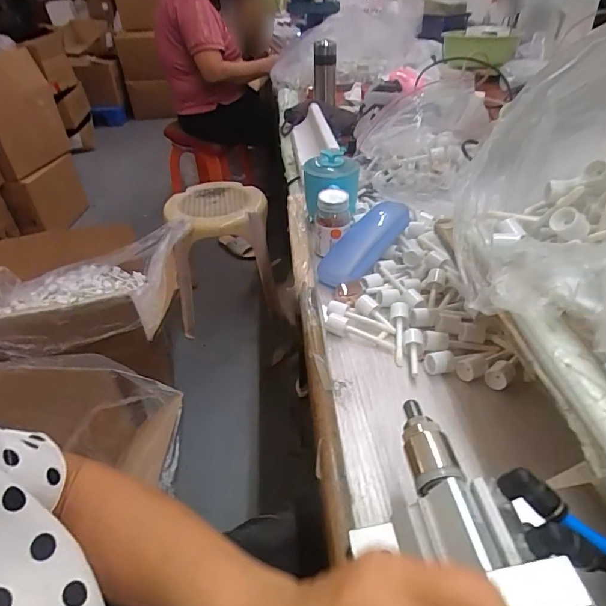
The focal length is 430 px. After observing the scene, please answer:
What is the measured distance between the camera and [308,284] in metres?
0.523

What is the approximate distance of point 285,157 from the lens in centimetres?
106.1

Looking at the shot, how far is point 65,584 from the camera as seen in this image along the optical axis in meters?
0.196

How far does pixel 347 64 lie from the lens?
1.677 metres

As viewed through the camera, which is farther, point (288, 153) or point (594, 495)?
point (288, 153)

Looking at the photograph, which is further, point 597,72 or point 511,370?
point 511,370

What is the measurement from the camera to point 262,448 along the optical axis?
1.202 meters

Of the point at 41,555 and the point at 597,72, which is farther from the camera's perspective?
the point at 597,72

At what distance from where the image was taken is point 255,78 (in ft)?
6.649

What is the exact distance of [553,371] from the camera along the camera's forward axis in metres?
0.268

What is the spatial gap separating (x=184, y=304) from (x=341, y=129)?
31.21 inches

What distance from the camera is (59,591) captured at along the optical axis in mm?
193

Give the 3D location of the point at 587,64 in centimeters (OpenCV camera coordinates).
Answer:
(21.0, -17.6, 31.5)

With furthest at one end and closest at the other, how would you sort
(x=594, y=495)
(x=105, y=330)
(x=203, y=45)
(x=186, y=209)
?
1. (x=203, y=45)
2. (x=186, y=209)
3. (x=105, y=330)
4. (x=594, y=495)

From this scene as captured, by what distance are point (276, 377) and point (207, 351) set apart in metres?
0.335

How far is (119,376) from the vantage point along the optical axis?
772mm

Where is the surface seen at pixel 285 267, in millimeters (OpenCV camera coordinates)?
(-80, -161, 1925)

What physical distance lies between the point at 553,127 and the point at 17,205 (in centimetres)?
227.3

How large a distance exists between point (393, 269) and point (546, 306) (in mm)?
249

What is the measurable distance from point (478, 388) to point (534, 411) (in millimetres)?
49

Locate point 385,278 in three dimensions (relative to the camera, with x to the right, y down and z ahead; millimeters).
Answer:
(100, -30, 520)

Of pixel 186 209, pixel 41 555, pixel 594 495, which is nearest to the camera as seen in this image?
pixel 41 555

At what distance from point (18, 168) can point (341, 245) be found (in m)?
2.023
